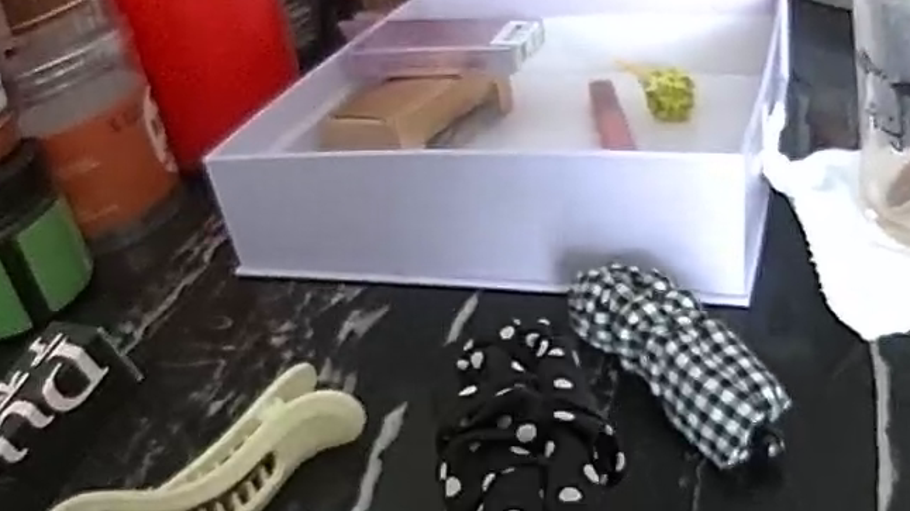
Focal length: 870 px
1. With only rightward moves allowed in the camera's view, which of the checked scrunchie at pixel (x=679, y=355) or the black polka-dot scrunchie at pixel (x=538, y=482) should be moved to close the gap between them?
the black polka-dot scrunchie
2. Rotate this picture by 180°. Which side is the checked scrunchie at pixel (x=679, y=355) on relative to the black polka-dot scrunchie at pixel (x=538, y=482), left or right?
left
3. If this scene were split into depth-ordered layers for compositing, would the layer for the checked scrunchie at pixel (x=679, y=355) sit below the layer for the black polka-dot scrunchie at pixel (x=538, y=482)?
yes
